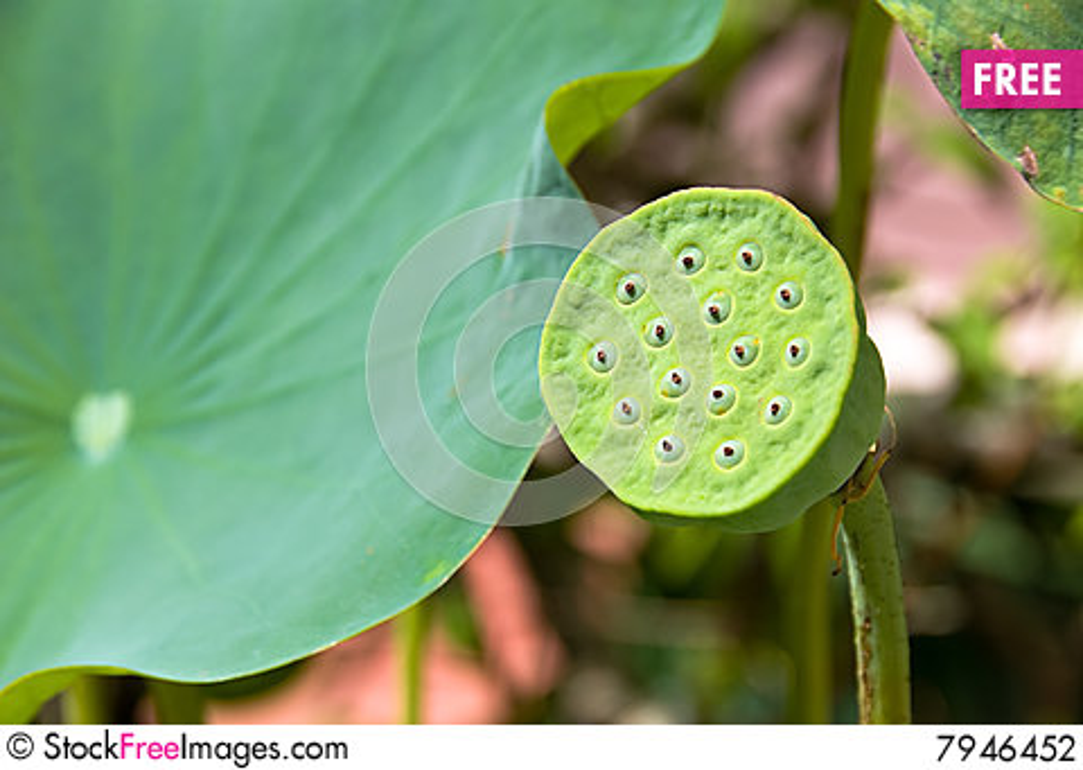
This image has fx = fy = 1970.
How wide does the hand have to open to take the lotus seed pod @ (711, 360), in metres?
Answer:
0.074m
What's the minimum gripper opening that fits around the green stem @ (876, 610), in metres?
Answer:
0.012m
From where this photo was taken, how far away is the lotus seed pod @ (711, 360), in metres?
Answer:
0.424m
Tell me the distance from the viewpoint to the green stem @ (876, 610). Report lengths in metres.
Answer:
0.466m
